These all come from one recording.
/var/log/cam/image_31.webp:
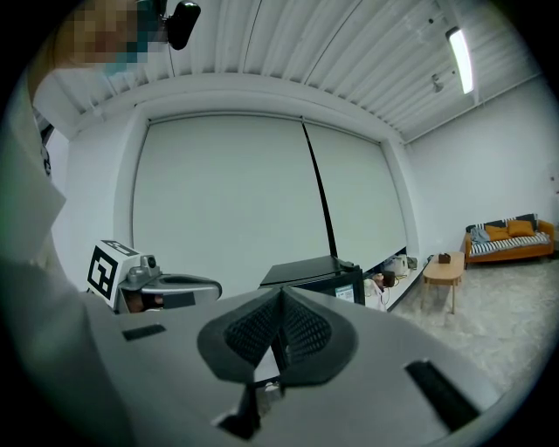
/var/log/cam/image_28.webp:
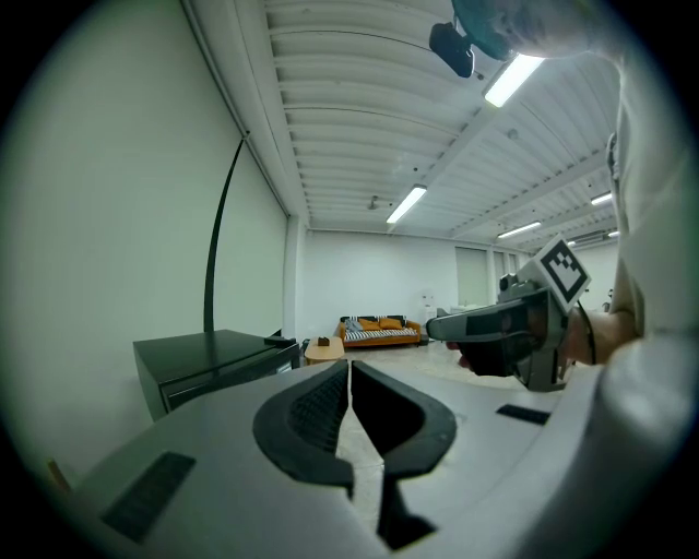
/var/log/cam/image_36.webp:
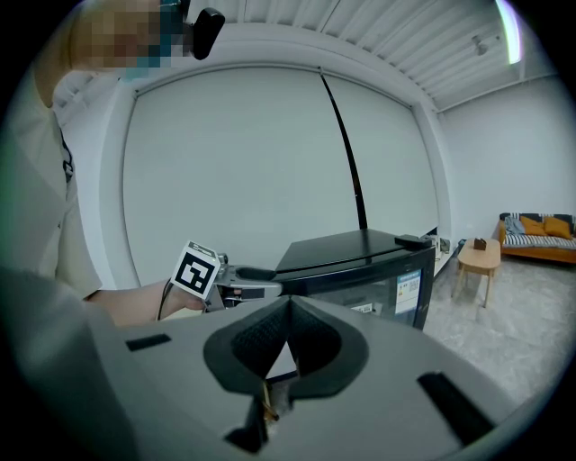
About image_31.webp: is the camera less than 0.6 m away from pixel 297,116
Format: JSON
{"value": false}

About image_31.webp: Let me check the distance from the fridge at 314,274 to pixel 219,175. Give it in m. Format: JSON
{"value_m": 1.06}

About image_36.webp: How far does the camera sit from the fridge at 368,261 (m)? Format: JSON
{"value_m": 0.27}

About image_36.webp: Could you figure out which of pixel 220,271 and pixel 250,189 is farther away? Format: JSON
{"value": "pixel 250,189"}

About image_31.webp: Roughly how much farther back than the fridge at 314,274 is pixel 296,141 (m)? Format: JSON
{"value_m": 0.85}

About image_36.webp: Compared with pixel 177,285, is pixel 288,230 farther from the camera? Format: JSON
{"value": true}

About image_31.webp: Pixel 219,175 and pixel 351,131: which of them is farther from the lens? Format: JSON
{"value": "pixel 351,131"}

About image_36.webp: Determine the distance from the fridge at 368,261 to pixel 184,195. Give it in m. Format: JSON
{"value_m": 1.00}

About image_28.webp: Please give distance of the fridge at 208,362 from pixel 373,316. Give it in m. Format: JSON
{"value_m": 3.83}

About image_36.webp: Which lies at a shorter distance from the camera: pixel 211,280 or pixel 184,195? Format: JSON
{"value": "pixel 211,280"}

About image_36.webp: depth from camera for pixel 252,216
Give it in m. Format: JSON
{"value_m": 0.84}

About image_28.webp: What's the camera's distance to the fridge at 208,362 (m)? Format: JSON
{"value_m": 0.29}

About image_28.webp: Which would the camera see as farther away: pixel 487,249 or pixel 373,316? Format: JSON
{"value": "pixel 487,249"}

